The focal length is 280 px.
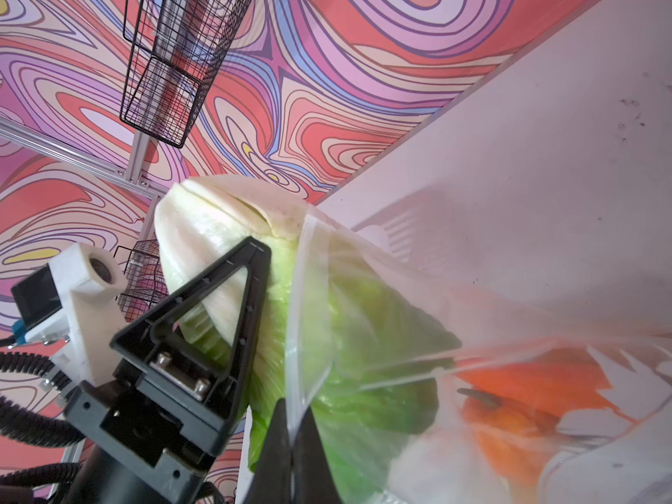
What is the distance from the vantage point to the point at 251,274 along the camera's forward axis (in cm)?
14.2

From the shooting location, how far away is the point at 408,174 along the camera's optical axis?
1.856ft

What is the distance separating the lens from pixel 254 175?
756 millimetres

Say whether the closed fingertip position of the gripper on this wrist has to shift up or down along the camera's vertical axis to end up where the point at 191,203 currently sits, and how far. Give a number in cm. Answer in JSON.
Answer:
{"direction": "up", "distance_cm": 7.5}

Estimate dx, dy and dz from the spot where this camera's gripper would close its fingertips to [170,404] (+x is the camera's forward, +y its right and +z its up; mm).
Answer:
(19, -56, -12)

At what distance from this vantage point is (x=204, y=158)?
707 mm

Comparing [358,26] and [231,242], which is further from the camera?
[358,26]

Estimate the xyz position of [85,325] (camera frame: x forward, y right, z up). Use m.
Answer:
(0.134, -0.136, -0.038)

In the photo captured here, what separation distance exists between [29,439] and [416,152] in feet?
1.96

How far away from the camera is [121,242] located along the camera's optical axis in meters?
0.69

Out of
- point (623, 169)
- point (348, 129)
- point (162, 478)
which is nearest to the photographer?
point (162, 478)

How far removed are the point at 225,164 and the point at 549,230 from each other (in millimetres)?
681

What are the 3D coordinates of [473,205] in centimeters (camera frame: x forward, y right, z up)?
(44.5, 19.4, 6.3)

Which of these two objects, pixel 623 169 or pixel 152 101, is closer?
pixel 623 169

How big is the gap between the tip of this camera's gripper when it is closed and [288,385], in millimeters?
9

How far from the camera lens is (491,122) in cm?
46.7

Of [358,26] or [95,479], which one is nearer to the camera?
[95,479]

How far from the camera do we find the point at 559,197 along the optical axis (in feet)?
1.21

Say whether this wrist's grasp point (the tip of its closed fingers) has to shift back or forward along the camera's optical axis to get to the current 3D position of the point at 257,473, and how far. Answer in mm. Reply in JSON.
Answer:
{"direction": "back", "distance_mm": 31}

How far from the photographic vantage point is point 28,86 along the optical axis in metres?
0.52

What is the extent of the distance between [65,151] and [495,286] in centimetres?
98.4

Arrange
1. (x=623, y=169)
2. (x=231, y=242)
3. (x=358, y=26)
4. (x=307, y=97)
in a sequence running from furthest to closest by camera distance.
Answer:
(x=307, y=97)
(x=358, y=26)
(x=623, y=169)
(x=231, y=242)

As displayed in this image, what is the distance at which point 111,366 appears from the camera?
0.14m

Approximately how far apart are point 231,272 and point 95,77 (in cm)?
67.1

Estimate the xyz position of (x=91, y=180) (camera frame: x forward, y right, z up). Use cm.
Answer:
(68.4, -67.4, 18.6)

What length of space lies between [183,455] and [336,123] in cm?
61.0

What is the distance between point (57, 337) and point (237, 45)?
1.714ft
